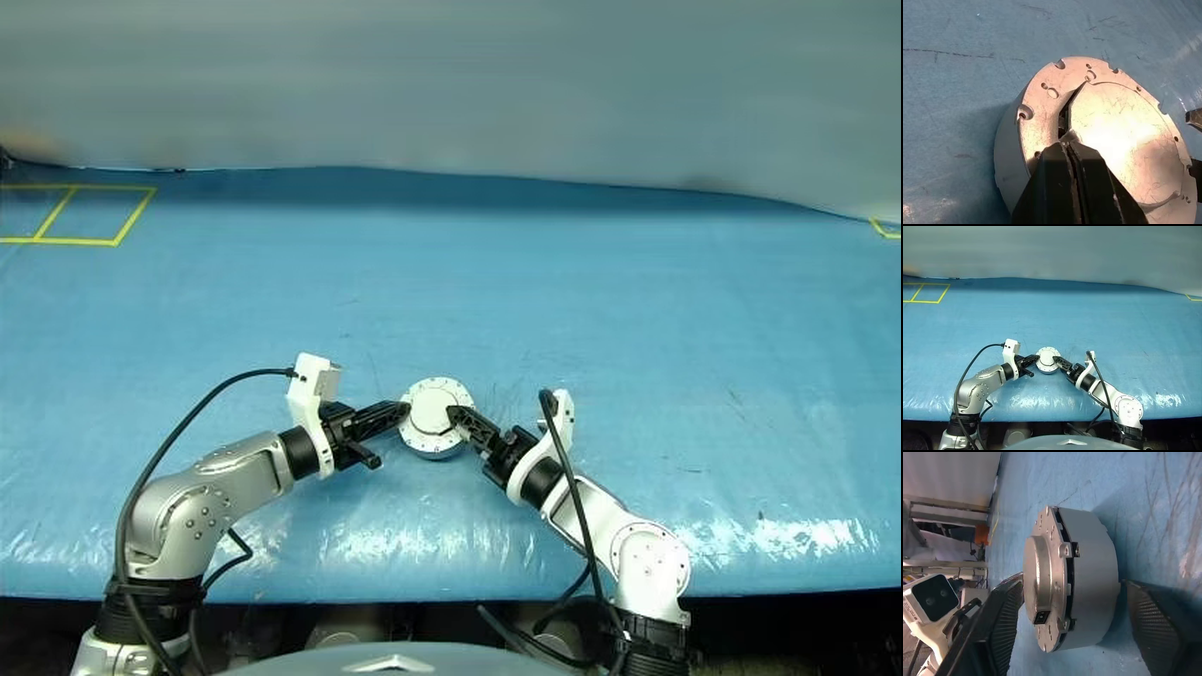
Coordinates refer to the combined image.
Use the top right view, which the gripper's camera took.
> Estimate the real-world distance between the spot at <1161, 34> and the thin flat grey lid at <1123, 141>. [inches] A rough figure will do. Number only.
11
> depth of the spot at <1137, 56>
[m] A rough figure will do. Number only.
0.28
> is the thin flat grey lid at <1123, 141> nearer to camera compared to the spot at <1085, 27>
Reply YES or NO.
YES
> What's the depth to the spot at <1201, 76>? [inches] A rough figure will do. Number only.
15
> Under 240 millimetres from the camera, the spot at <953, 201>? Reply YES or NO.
YES
